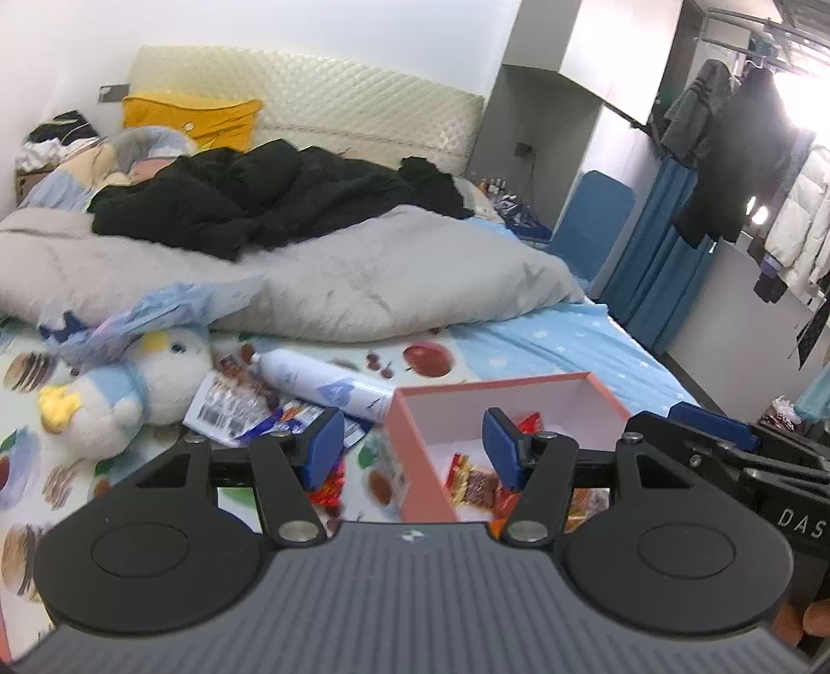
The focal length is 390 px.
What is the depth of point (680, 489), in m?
0.062
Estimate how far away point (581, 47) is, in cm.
136.0
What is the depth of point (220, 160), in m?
0.797
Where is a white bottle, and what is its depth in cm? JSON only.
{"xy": [306, 377], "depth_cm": 50.6}
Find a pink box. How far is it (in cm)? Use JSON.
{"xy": [430, 422], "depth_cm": 49.3}
